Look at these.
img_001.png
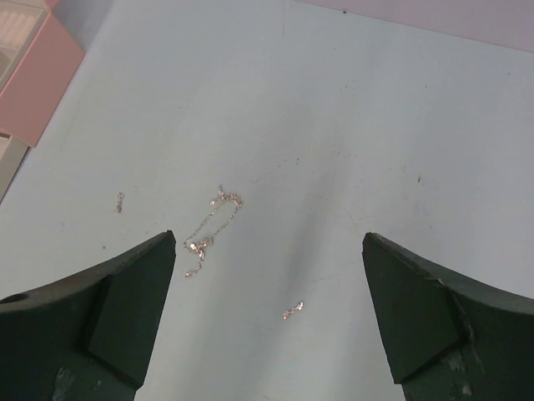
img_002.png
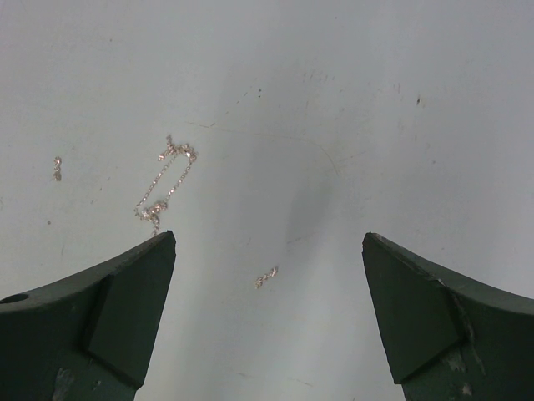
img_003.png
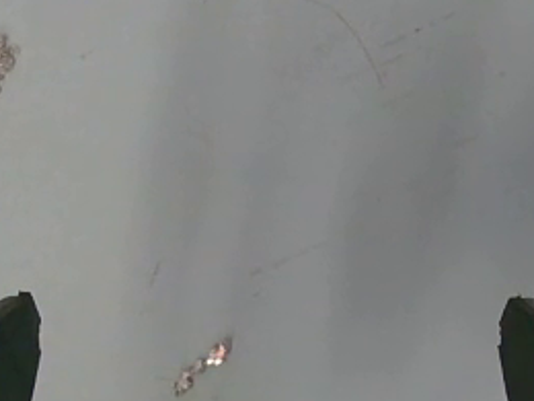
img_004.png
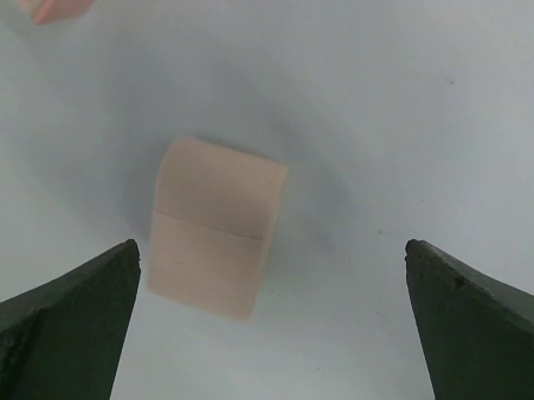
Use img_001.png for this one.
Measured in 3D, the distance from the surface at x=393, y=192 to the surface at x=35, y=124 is 497 millimeters.
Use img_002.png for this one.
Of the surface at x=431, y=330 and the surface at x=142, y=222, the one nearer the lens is the surface at x=431, y=330.
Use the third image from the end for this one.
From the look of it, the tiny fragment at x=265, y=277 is 315 millimeters from the camera.
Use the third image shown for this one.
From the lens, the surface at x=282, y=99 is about 293 millimeters away.
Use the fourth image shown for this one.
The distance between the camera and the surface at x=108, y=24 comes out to 179 millimeters.
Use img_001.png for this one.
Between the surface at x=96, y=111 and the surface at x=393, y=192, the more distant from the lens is the surface at x=96, y=111.
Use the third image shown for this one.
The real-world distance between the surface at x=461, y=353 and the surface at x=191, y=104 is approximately 132 millimeters.
